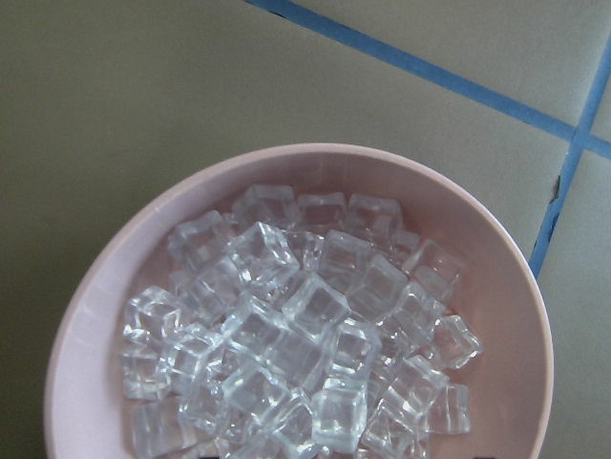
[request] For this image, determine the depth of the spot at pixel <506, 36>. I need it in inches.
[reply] 10.9 inches
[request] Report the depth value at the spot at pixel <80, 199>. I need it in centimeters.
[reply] 24.2 centimeters
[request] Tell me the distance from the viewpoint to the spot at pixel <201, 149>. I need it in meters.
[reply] 0.251 meters
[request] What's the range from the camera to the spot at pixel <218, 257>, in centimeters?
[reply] 20.3 centimeters
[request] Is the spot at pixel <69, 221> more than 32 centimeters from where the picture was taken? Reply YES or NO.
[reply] NO
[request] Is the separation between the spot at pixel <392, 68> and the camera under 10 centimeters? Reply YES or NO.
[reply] NO
